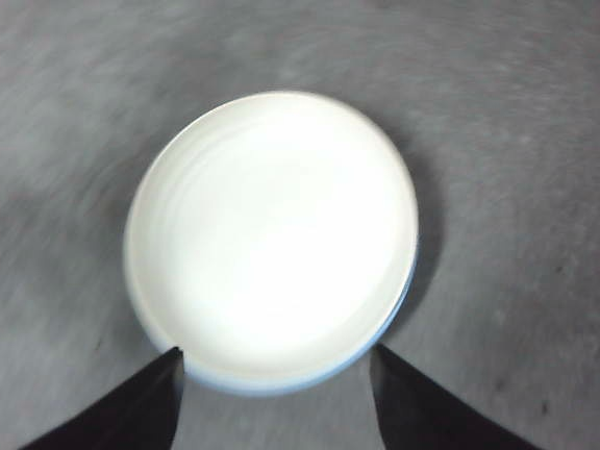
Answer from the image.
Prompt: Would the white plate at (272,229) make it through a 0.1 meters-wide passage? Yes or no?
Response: no

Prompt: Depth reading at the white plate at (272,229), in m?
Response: 0.335 meters

